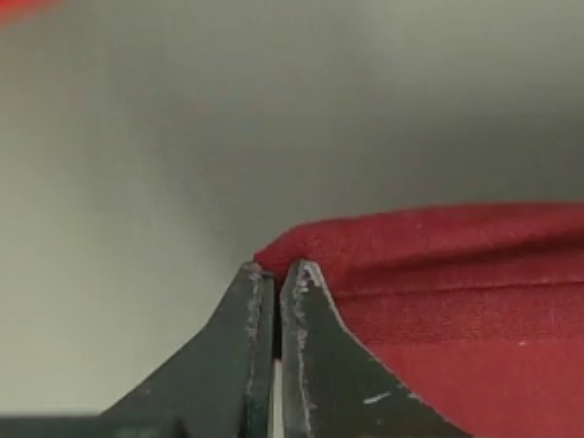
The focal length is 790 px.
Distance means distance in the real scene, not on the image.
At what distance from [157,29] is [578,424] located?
0.162 m

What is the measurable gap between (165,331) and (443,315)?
100mm

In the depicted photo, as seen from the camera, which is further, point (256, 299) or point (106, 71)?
point (106, 71)

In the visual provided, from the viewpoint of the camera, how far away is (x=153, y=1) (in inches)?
9.11

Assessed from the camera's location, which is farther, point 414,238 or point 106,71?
point 106,71

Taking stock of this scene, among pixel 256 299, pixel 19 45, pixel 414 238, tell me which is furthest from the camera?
pixel 19 45

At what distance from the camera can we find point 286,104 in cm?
23.7

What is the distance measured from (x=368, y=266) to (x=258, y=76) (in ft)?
0.255

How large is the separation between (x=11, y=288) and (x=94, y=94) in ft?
0.232

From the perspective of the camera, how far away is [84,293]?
0.841ft

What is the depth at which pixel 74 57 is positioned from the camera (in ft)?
0.778

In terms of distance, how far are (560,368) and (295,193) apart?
3.57 inches

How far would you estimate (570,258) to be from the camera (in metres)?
0.194

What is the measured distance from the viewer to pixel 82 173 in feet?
0.807

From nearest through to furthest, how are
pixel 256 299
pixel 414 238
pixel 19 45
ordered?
1. pixel 256 299
2. pixel 414 238
3. pixel 19 45

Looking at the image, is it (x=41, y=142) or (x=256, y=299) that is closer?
(x=256, y=299)

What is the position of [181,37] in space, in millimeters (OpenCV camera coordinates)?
(-33, -54, 234)

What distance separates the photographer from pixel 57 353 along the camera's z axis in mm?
262

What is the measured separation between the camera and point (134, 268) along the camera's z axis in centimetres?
25.3

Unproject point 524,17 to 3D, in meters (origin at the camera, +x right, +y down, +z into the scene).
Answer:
(0.067, -0.058, 0.227)

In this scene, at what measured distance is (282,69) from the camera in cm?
23.5

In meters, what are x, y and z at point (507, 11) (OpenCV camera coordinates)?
(0.062, -0.060, 0.227)

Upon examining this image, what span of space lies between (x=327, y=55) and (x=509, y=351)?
9.8 cm
